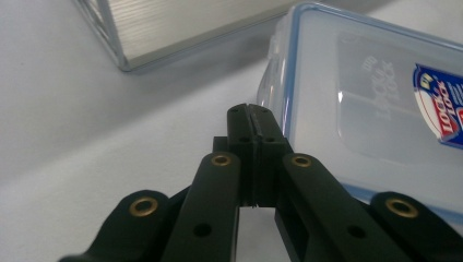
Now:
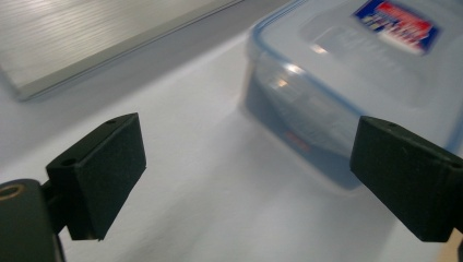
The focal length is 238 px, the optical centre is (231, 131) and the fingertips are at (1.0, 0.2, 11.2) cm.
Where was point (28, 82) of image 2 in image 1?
[138, 55]
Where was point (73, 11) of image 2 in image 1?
out of view
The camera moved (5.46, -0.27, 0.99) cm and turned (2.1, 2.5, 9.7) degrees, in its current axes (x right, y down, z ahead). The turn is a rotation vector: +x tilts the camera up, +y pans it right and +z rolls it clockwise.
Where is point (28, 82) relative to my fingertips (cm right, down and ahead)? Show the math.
Same point in image 1: (138, 55)
Lens distortion: small
Without the rotation = (138, 55) rotated by (-2.1, -2.5, -9.7) degrees = (116, 81)
Disparity in x = 116 − 28 = 88 px
Pixels from centre = 116 − 231 = -115 px
Depth = (focal length × move right − pixels from centre × move ahead) / disparity = (238 × 5.46 − (-115) × 0.99) / 88 = (1299.48 − (-113.85)) / 88 = 1413.33 / 88 = 16.1 cm
Right of the camera ≈ -13.9 cm
Down from the camera ≈ -3.3 cm
From the fingertips = (right, down, depth) − fingertips = (-13.9, -3.3, 16.1) − (1.0, 0.2, 11.2) = (-14.9, -3.5, 4.9) cm
Between the fingers? no
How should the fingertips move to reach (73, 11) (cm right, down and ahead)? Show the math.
Same point in image 1: out of view, so can't triangulate
Depth by eye ≈ 20.6 cm
Right of the camera ≈ -13.8 cm
Down from the camera ≈ -10.5 cm
From the fingertips = (right, down, depth) − fingertips = (-13.8, -10.5, 20.6) − (1.0, 0.2, 11.2) = (-14.8, -10.7, 9.4) cm
Between the fingers? no
